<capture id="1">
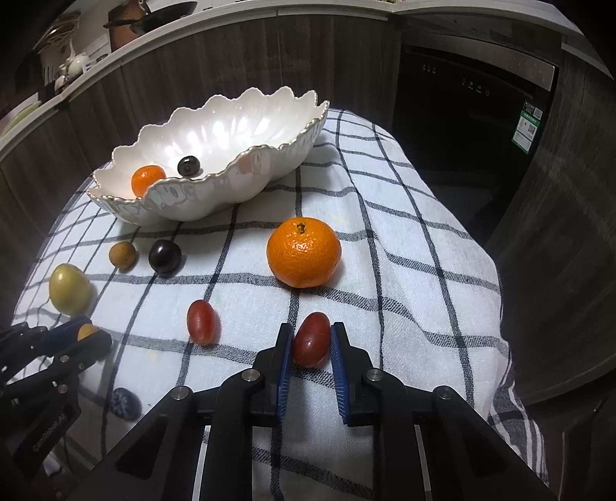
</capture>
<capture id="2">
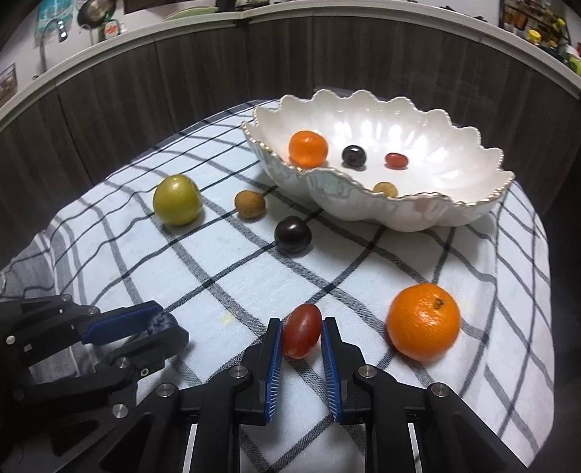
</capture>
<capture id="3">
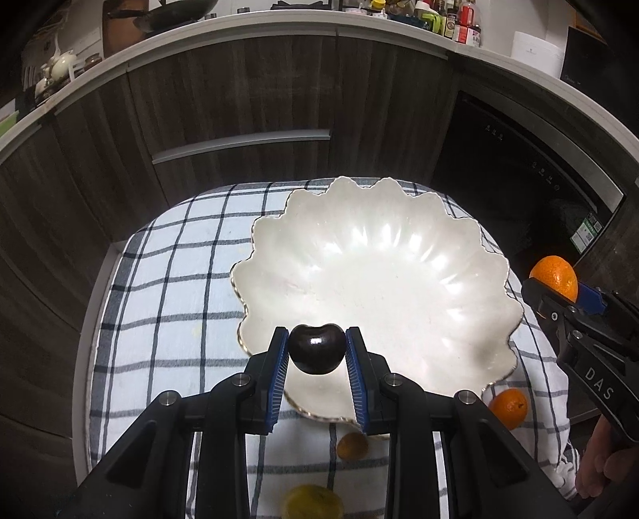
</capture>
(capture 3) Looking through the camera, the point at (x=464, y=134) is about 56.6 centimetres away.
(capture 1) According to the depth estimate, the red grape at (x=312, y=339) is 11.0 centimetres from the camera.
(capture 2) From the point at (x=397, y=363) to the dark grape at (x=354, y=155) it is 20.9 centimetres.
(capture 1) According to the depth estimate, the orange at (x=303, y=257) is 13.1 centimetres from the camera.
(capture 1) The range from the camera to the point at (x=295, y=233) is 13.6 centimetres.
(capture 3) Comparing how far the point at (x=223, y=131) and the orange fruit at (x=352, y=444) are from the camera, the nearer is the orange fruit at (x=352, y=444).
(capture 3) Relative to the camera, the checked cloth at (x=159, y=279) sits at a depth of 26.3 centimetres.
